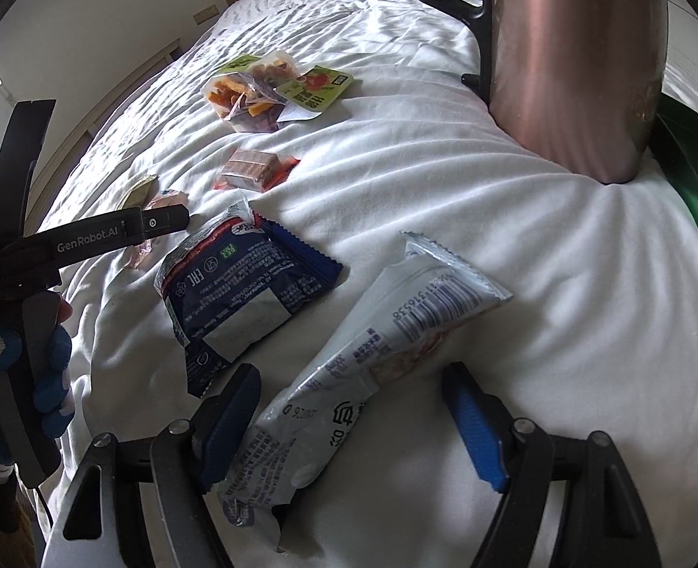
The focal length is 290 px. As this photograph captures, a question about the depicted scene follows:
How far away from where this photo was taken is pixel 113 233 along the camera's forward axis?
112 mm

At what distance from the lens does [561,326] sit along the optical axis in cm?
9.0

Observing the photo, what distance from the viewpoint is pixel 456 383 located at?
90 mm

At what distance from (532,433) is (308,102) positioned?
0.222 metres

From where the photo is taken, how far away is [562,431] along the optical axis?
0.246ft

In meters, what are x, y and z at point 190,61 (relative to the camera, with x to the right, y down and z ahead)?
(-0.447, -0.628, 0.557)

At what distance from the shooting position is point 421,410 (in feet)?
0.317

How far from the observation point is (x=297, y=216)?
0.492 feet

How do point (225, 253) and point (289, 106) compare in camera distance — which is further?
point (289, 106)

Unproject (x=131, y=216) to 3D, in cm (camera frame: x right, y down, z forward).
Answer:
(-11.2, -3.5, 11.8)

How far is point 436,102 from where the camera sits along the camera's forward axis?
0.179 meters

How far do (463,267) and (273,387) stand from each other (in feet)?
0.293

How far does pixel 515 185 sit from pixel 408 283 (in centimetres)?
9.1

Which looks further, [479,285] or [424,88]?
[424,88]

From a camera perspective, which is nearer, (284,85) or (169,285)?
(169,285)

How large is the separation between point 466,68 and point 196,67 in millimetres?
600

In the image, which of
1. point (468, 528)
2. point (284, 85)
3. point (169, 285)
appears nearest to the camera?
point (468, 528)

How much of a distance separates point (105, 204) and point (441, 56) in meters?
0.387

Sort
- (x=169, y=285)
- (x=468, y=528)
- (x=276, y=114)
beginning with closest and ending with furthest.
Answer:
(x=468, y=528) → (x=169, y=285) → (x=276, y=114)

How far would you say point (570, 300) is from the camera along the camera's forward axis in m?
0.093

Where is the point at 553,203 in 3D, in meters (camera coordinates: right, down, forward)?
(0.100, -0.040, 0.116)

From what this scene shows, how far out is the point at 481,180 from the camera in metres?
0.132

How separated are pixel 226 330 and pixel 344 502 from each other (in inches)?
3.42
